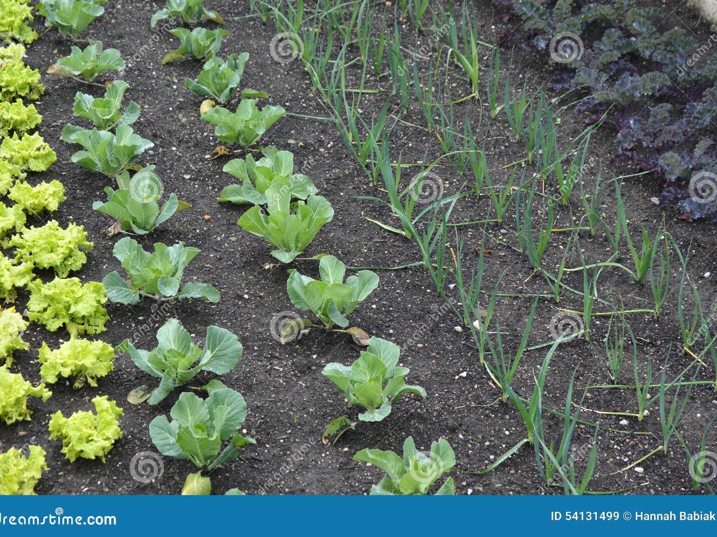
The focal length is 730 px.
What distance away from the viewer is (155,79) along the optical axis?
4.27 m

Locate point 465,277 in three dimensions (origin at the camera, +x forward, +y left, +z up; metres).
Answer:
(3.12, -0.46, -0.04)

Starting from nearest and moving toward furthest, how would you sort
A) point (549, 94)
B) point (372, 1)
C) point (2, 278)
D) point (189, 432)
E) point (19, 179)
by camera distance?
1. point (189, 432)
2. point (2, 278)
3. point (19, 179)
4. point (549, 94)
5. point (372, 1)

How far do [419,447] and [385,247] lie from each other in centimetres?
109

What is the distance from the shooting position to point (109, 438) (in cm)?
232

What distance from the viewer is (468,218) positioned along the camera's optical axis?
11.2ft

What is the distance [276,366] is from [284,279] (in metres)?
0.51

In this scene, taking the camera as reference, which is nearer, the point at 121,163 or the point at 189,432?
the point at 189,432

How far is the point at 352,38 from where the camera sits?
4.68 meters

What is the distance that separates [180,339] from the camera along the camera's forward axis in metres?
2.52

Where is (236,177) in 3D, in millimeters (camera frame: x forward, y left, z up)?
(3633, 609, 453)

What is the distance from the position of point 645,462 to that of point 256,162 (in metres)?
2.27

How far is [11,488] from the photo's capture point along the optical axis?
2136 millimetres

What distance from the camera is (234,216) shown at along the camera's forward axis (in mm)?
3426

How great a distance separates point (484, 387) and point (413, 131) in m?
1.75

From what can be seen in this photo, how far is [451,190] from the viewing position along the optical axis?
11.7 ft

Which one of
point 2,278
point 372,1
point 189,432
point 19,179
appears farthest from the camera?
point 372,1

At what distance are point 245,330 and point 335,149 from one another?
137 cm

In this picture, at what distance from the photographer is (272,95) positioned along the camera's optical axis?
4237 millimetres

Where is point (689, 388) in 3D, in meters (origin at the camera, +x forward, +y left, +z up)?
(2.58, -1.18, -0.43)

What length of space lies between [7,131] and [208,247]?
1.37 m

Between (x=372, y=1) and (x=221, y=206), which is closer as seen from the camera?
(x=221, y=206)
